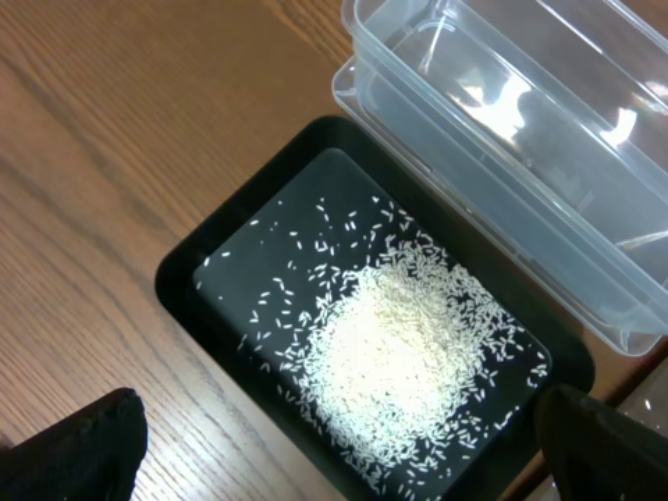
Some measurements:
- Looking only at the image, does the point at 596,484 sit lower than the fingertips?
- Yes.
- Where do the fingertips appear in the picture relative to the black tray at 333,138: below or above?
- In the picture, the fingertips are below the black tray at 333,138.
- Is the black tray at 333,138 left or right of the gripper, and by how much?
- My estimate is 0.2 inches to the left.
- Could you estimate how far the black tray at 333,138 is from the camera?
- Roughly 14.1 inches.
